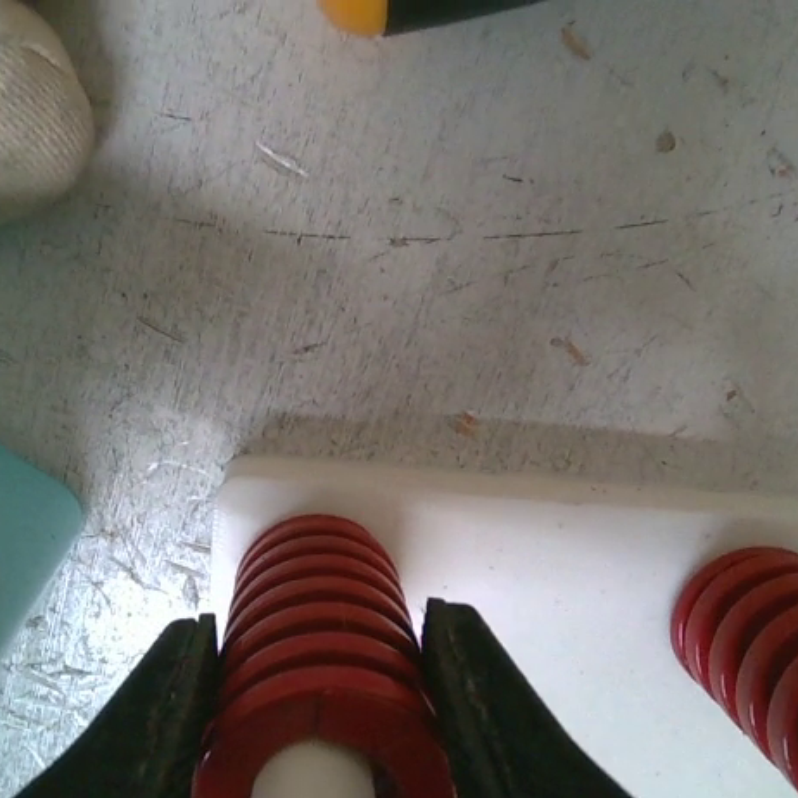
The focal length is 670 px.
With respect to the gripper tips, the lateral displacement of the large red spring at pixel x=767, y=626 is 71 millimetres right.
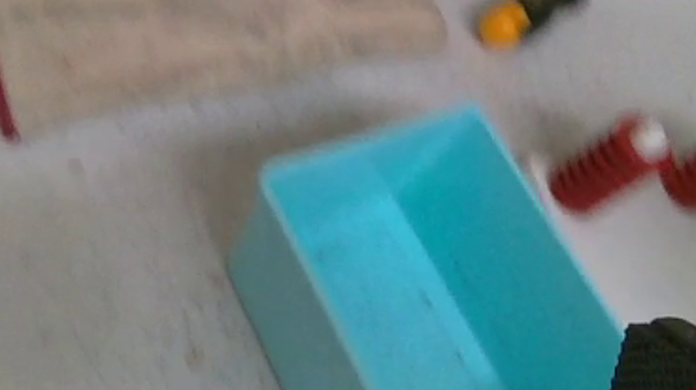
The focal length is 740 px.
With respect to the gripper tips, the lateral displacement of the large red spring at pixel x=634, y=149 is 159 millimetres right.
